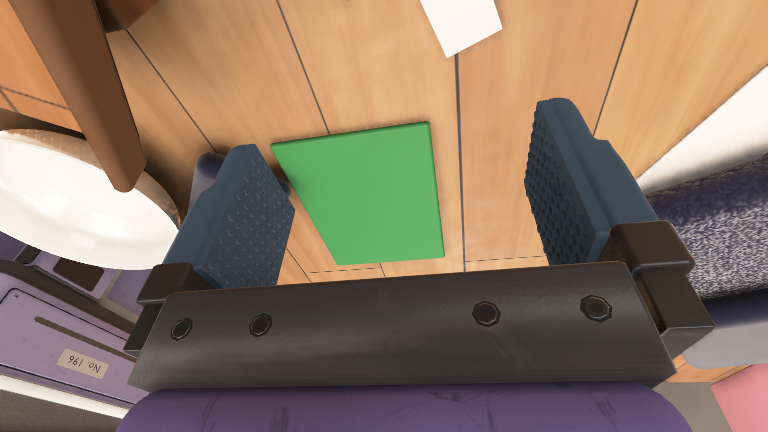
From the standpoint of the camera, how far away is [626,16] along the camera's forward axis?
0.916ft

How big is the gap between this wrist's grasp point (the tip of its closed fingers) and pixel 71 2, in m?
0.15

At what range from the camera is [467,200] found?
456 millimetres

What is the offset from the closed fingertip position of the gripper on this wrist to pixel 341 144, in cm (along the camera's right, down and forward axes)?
(-5.1, -5.9, 25.1)

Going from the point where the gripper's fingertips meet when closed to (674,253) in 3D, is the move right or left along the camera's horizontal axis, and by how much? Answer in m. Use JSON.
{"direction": "right", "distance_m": 0.051}

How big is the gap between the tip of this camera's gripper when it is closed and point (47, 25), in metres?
0.15

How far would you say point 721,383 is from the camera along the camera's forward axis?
1.01 m

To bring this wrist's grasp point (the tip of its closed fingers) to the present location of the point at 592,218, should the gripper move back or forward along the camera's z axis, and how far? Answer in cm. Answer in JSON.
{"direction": "back", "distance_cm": 5.3}

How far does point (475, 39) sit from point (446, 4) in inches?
1.53

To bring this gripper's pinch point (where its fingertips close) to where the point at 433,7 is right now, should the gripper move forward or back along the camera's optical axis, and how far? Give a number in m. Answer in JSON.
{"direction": "forward", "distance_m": 0.147}

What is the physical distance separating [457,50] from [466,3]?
3.7cm

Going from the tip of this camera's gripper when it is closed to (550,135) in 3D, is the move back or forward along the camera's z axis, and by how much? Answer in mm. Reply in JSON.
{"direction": "back", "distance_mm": 32}

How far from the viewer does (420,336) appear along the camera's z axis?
0.199ft

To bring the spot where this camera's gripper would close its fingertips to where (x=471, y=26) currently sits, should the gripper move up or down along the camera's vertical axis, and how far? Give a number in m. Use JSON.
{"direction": "up", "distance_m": 0.137}

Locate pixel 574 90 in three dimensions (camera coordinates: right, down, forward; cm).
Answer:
(18.2, -12.0, 33.0)

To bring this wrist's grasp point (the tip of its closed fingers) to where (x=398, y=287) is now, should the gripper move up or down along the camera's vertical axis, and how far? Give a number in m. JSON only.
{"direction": "down", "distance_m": 0.033}

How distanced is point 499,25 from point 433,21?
0.179ft

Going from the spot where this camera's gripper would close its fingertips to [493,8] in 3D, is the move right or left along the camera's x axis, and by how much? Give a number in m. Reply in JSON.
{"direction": "right", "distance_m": 0.083}

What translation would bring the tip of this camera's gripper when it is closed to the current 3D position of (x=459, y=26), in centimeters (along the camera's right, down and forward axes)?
(5.8, -13.8, 15.7)

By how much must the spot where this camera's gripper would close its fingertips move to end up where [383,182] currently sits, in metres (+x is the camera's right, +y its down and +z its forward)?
(-0.005, -0.022, 0.294)
